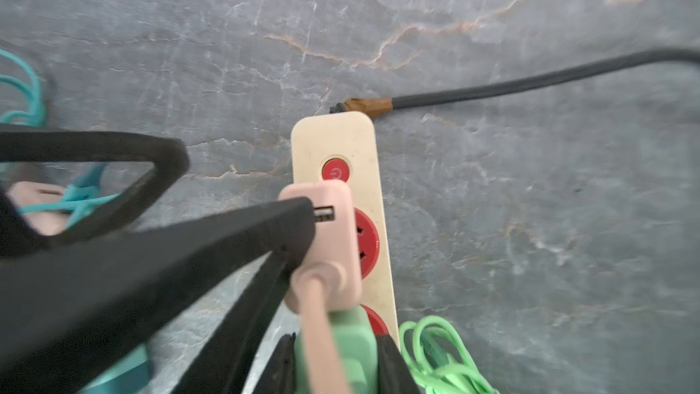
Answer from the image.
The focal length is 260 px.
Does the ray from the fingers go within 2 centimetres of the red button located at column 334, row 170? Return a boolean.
false
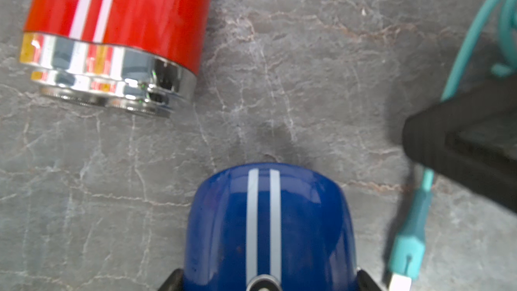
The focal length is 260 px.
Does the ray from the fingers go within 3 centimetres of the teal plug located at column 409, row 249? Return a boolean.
false
